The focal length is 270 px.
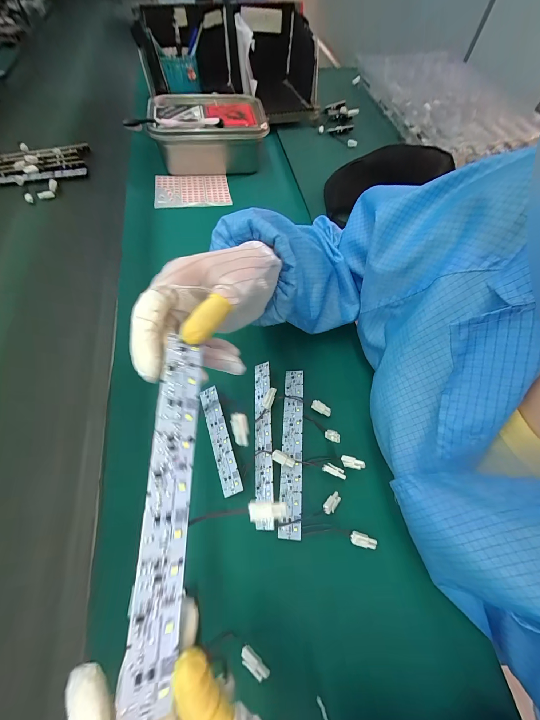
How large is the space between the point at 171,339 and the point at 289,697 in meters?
0.292

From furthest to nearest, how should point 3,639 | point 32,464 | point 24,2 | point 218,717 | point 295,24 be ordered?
point 24,2 > point 295,24 > point 32,464 > point 3,639 > point 218,717

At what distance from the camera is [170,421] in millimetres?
167

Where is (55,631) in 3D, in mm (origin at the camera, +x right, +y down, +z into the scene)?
(-278, 351, 350)

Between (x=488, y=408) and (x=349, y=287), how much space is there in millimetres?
222

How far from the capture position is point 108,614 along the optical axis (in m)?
0.241

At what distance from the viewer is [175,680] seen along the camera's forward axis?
5.10 inches

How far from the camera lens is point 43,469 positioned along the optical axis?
0.451 m

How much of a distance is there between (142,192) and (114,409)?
1.649 feet

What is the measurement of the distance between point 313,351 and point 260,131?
478mm

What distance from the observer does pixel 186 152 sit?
0.538 meters

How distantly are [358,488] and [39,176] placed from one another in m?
0.809

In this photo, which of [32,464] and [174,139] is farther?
[174,139]

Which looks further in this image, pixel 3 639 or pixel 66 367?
pixel 66 367

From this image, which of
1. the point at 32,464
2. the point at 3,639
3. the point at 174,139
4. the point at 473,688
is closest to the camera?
the point at 473,688

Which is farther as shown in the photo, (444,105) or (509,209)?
(444,105)

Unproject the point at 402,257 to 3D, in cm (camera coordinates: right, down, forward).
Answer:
(13.0, -10.0, 26.5)

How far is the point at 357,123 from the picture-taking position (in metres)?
0.719

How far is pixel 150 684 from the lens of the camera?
0.126m

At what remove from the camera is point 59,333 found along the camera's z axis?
44.5 cm

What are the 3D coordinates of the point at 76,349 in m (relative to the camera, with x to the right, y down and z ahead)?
(-0.330, -0.017, 0.462)

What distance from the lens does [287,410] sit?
0.347 meters

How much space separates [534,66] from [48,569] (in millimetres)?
2281
